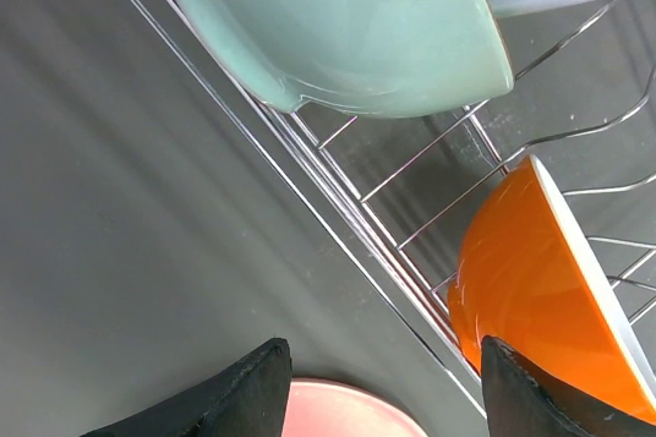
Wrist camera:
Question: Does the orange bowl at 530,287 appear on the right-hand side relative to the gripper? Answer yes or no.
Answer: yes

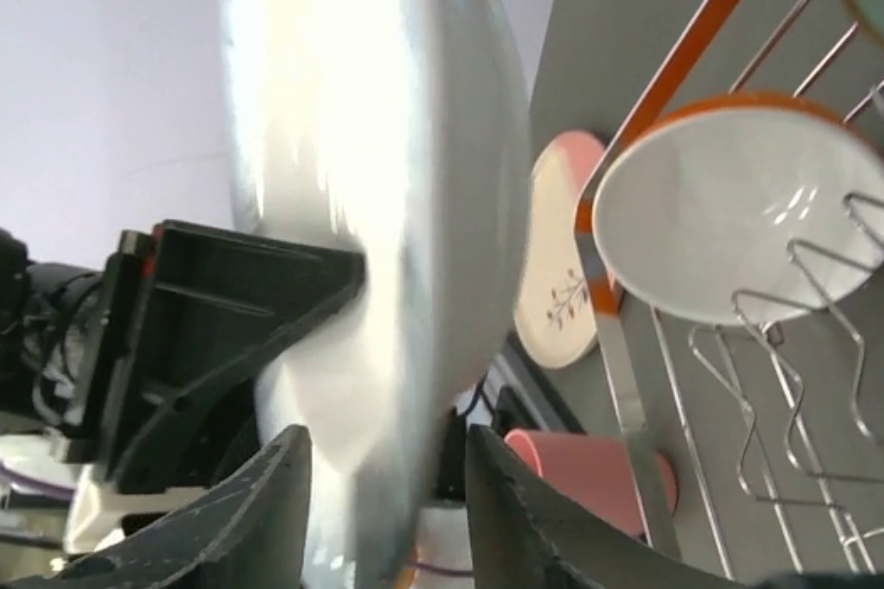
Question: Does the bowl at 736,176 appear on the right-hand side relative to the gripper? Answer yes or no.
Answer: yes

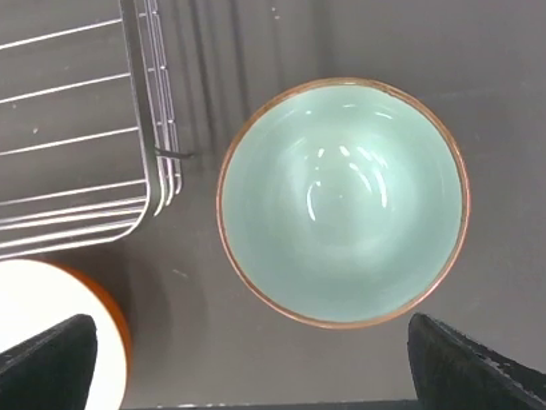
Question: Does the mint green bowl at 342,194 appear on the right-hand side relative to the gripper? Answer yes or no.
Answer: yes

